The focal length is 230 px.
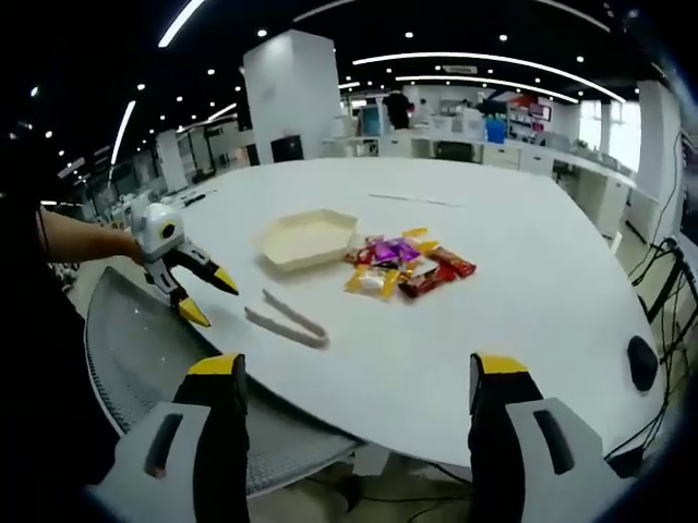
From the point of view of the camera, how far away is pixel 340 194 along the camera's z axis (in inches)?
28.34

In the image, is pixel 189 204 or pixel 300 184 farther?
pixel 189 204

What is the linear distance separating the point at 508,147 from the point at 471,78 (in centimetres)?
463.8

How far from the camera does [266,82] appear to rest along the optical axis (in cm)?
248.9

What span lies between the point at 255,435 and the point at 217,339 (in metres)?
0.16

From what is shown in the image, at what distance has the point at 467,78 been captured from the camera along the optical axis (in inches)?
165.70

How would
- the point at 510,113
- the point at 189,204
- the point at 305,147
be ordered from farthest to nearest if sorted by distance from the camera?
1. the point at 510,113
2. the point at 305,147
3. the point at 189,204

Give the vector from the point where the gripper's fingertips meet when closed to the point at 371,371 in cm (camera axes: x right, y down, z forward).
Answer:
(0.7, 7.0, 10.3)

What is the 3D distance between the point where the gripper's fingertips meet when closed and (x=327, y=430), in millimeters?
134

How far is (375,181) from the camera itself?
79.7 centimetres

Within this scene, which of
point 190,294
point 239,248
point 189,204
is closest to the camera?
point 190,294

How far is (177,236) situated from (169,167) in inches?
254.24

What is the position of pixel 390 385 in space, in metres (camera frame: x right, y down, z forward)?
(0.038, 0.134, 0.213)

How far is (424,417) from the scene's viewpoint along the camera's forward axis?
17.7 centimetres

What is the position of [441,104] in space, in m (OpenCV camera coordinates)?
(2.376, -4.201, 5.007)

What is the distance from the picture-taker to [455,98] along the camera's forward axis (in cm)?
474.5

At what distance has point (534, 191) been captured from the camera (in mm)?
640

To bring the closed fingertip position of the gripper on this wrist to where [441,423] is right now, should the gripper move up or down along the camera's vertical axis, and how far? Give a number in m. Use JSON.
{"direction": "down", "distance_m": 0.104}

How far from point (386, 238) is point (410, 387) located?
307 millimetres

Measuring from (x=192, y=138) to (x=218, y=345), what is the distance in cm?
675.7

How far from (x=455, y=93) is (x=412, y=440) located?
22.915 ft

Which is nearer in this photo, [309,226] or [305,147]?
[309,226]

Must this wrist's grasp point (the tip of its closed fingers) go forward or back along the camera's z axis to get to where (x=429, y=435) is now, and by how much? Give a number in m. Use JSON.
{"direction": "forward", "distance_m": 0.032}

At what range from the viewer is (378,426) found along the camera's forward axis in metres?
0.18

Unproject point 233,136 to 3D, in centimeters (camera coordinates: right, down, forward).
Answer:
(-317.7, -317.2, 489.3)

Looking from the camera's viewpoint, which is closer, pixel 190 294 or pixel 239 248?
pixel 190 294

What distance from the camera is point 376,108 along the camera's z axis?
2.18 meters
